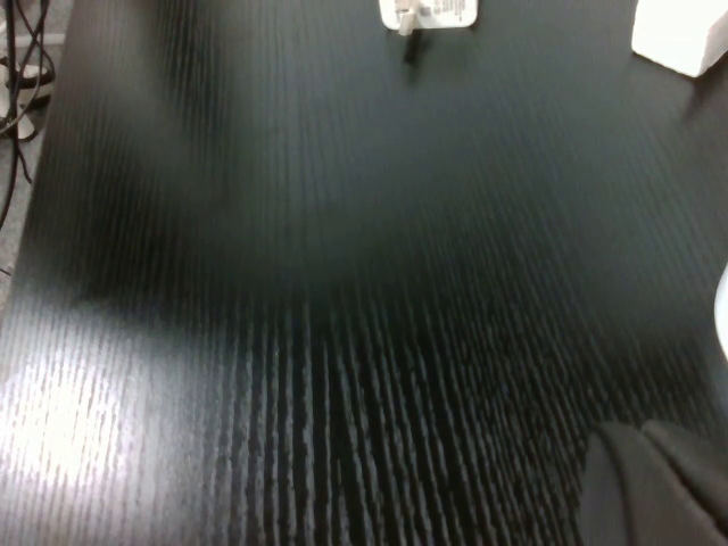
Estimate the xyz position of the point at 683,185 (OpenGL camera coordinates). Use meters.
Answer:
(0.124, 0.040, -0.270)

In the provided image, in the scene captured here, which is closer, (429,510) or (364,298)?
(429,510)

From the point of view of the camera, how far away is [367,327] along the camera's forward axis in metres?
0.253

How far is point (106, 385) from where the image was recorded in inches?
9.92

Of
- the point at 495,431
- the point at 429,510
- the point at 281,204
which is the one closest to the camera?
the point at 429,510

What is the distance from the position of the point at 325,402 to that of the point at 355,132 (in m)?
0.130

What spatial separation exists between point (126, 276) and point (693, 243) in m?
0.218

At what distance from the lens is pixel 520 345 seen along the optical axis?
0.241 metres

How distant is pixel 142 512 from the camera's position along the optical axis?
0.224 metres

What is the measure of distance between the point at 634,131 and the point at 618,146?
1.1cm

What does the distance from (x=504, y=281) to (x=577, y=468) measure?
7.2 centimetres

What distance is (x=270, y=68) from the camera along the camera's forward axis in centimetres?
34.0

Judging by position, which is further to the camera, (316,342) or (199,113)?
(199,113)

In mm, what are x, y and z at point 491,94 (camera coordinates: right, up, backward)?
(58, 87, -311)

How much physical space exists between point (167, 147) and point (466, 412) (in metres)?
0.186

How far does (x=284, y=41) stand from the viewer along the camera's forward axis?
1.148 feet

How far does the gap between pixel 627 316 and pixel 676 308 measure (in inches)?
0.66

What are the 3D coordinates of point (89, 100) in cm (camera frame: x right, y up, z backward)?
(-13.5, 9.2, -34.3)

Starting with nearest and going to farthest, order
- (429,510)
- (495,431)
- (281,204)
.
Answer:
(429,510) < (495,431) < (281,204)

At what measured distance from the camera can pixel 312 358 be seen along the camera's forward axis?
24.8cm

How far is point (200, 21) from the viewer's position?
368mm

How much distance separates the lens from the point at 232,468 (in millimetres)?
229
